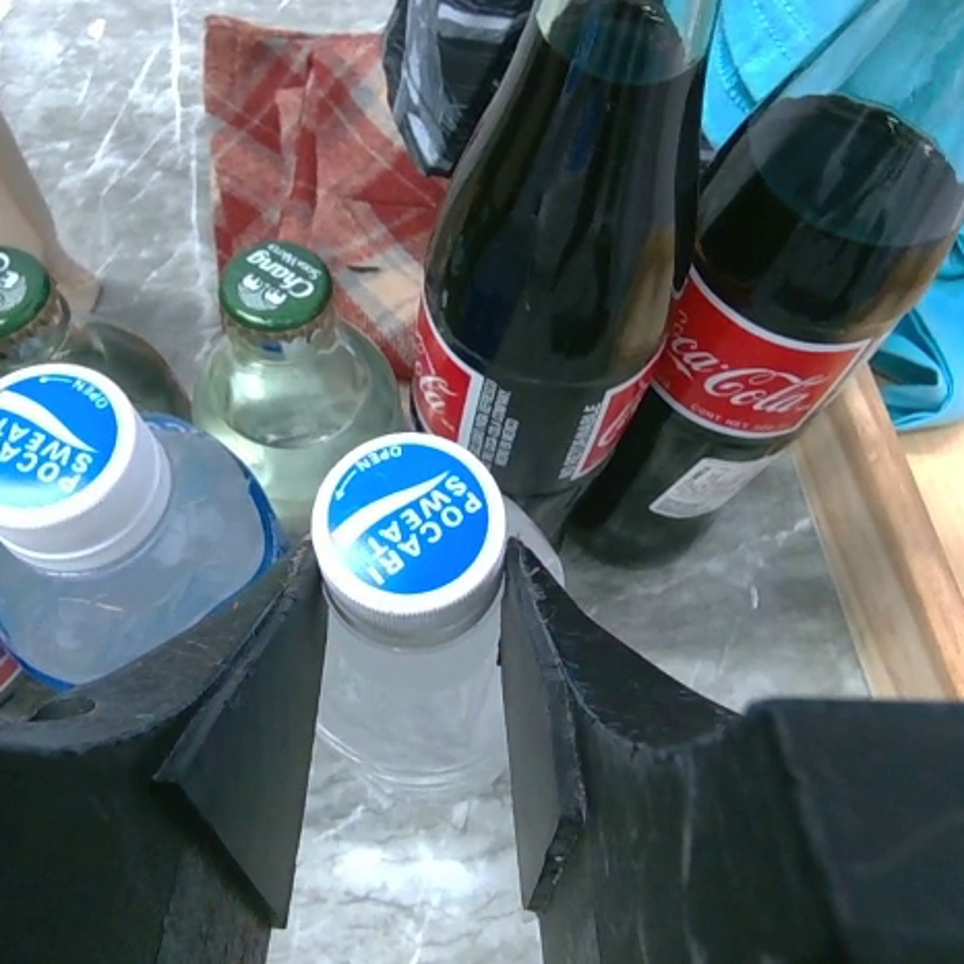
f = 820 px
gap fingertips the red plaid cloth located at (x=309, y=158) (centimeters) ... 30.7
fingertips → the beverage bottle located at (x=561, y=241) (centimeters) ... 6.8
